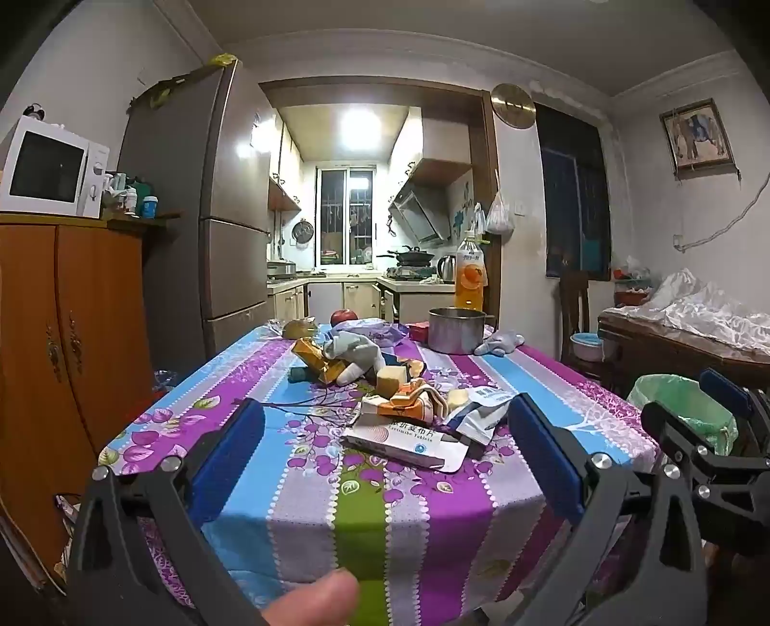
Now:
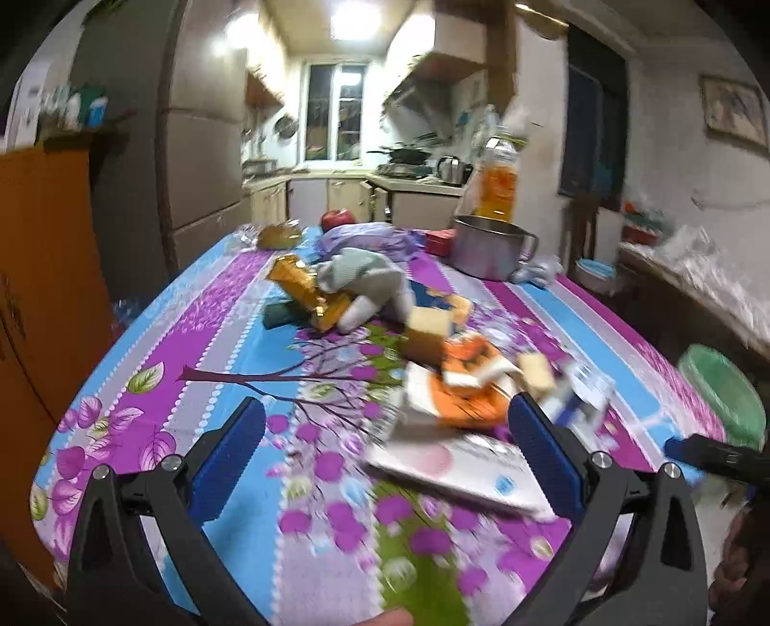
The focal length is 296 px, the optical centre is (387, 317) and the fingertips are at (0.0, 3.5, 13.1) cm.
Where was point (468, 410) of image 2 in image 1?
[400, 411]
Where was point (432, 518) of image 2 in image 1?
[375, 465]
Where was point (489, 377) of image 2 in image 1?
[415, 394]
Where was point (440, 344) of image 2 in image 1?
[397, 385]
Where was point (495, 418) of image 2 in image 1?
[414, 412]
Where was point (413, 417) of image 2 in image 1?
[365, 411]
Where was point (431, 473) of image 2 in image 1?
[375, 439]
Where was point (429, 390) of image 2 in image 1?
[379, 402]
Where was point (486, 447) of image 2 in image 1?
[409, 428]
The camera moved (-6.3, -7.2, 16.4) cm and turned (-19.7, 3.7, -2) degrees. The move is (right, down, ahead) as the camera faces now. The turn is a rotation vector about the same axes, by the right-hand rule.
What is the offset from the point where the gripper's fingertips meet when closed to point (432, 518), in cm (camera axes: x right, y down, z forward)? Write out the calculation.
Same point in image 1: (375, 465)
Lens distortion: too large to triangulate
Depth ≈ 14.7 cm
Right of the camera ≈ 2.7 cm
Down from the camera ≈ 12.2 cm
Offset = (right, down, depth) - fingertips = (2.7, 12.2, 14.7) - (0.0, 3.5, 13.1) = (2.7, 8.7, 1.6) cm
If I closed now, would that point be between the fingertips? no
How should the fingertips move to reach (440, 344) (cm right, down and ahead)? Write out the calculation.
Same point in image 1: (397, 385)
Lens distortion: small
Without the rotation = (397, 385) rotated by (19.7, -3.7, 2) degrees = (377, 282)
Disparity in x = 377 - 440 = -63 px
Pixels from centre = 377 - 387 = -10 px
Depth = (focal length · move right - pixels from centre · move ahead) / disparity = (296 · (-6.3) - (-10) · 16.4) / (-63) = (-1864.8 - (-164)) / (-63) = -1700.8 / (-63) = 27.0 cm
Right of the camera = (x - centre x) · depth / focal length = (440 - 387) · 27.0 / 296 = 4.8 cm
Down from the camera = (y - centre y) · depth / focal length = (344 - 317) · 27.0 / 296 = 2.5 cm
Offset = (right, down, depth) - fingertips = (4.8, 2.5, 27.0) - (0.0, 3.5, 13.1) = (4.8, -1.0, 13.9) cm
If I closed now, would that point be between the fingertips? no
